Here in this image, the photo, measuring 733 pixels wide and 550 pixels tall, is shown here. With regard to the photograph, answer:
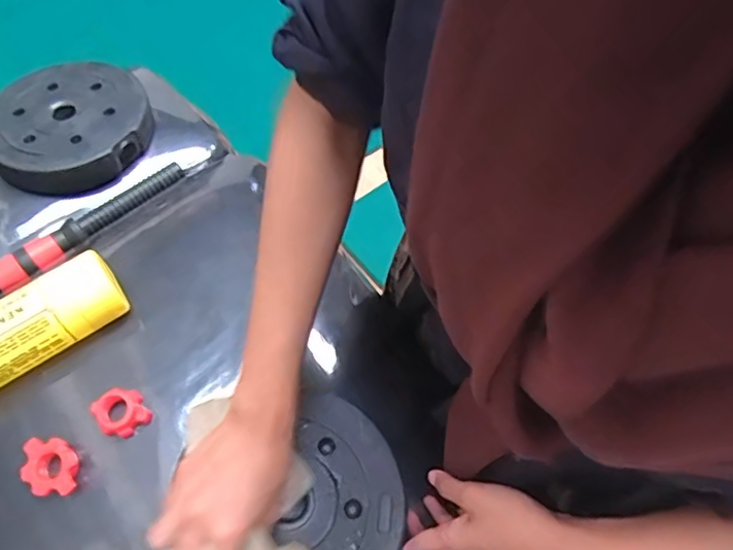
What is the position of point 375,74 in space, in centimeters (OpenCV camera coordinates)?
(0.4, -10.5, 31.9)

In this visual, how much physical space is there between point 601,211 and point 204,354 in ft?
1.395

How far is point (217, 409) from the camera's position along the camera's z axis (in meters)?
0.459

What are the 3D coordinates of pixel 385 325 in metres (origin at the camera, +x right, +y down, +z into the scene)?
(0.018, 0.050, 0.603)

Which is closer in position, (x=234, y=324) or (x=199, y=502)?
(x=199, y=502)

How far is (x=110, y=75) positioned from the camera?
690 millimetres

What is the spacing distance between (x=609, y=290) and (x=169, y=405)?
0.423 metres

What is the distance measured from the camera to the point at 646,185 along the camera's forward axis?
17.0 cm

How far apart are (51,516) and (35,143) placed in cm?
37.9

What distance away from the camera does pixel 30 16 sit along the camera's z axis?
3.468ft

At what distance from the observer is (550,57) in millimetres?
170

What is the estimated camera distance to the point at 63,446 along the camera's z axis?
0.478 meters

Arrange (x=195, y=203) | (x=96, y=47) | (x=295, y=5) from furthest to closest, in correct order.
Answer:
(x=96, y=47), (x=195, y=203), (x=295, y=5)

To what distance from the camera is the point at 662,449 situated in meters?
0.222

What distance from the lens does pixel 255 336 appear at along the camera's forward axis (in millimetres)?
392

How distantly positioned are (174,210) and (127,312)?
156 millimetres

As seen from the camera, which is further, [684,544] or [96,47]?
[96,47]

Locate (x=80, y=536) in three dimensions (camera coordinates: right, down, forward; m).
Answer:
(-0.237, 0.217, 0.487)

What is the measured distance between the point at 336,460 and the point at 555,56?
38.7 centimetres

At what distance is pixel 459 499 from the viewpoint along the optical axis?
1.388 feet

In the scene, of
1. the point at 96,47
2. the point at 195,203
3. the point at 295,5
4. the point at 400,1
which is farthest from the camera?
the point at 96,47

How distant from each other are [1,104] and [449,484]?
60.5cm
